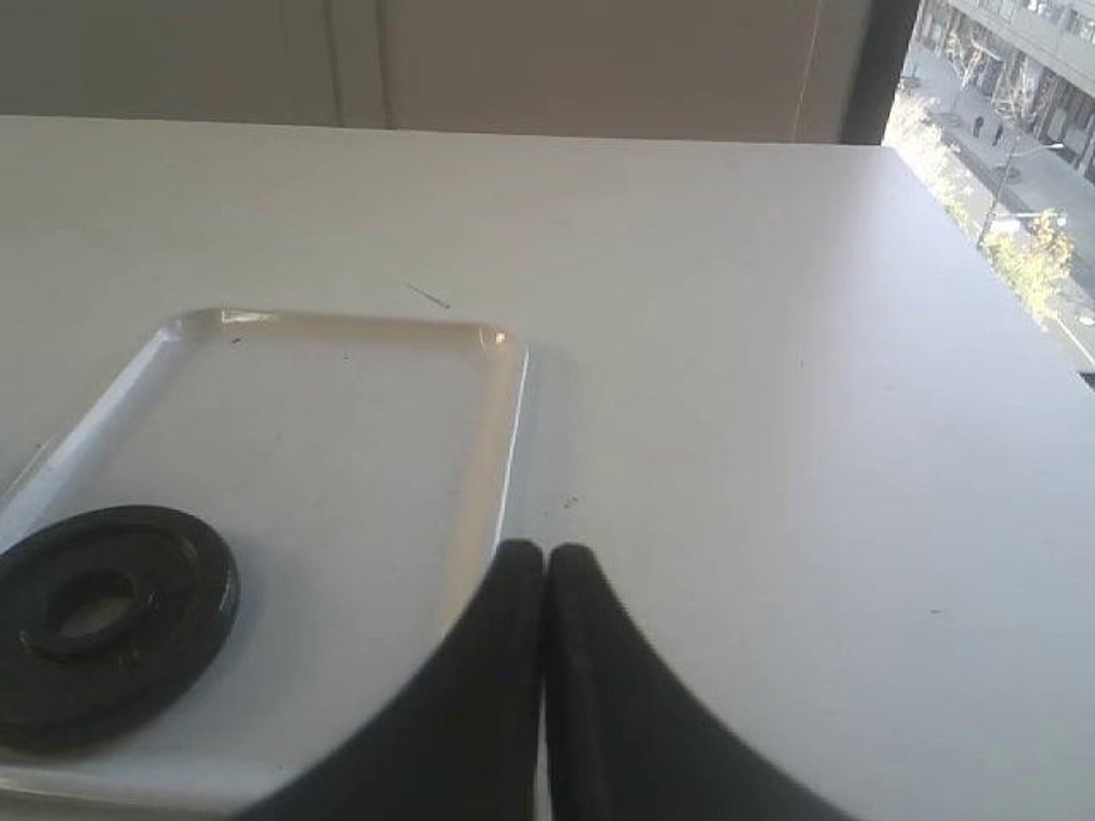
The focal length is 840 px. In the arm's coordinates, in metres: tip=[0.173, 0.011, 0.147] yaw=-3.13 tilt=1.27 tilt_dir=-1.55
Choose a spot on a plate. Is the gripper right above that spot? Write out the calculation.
Plate: pixel (101, 620)
Where the gripper would land: below the image
Gap right in the image ≈ -0.158 m
Gap up in the image ≈ 0.110 m
Image right, in the arm's axes = (cos(yaw), sin(yaw)) = (cos(-3.13), sin(-3.13)) = (-1.000, -0.012)
Image up, in the arm's axes = (-sin(yaw), cos(yaw)) = (0.012, -1.000)
Move = gap right × image right + gap up × image up = -0.158 × (-1.000, -0.012) + 0.110 × (0.012, -1.000) = (0.159, -0.108) m
New position = tip + move = (0.173, 0.011) + (0.159, -0.108) = (0.332, -0.097) m
Length of the move = √(0.159² + (-0.108)²) = 0.192 m
Lined up (within 0.02 m)? 0.192 ≥ 0.02, so no
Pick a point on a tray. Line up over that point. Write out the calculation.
Tray: pixel (343, 392)
Where the gripper would land: below the image
Gap right in the image ≈ -0.099 m
Gap up in the image ≈ 0.244 m
Image right, in the arm's axes = (cos(yaw), sin(yaw)) = (cos(-3.13), sin(-3.13)) = (-1.000, -0.012)
Image up, in the arm's axes = (-sin(yaw), cos(yaw)) = (0.012, -1.000)
Move = gap right × image right + gap up × image up = -0.099 × (-1.000, -0.012) + 0.244 × (0.012, -1.000) = (0.102, -0.243) m
New position = tip + move = (0.173, 0.011) + (0.102, -0.243) = (0.275, -0.232) m
Length of the move = √(0.102² + (-0.243)²) = 0.264 m
Lined up before moving (within 0.02 m)? 0.264 ≥ 0.02, so no
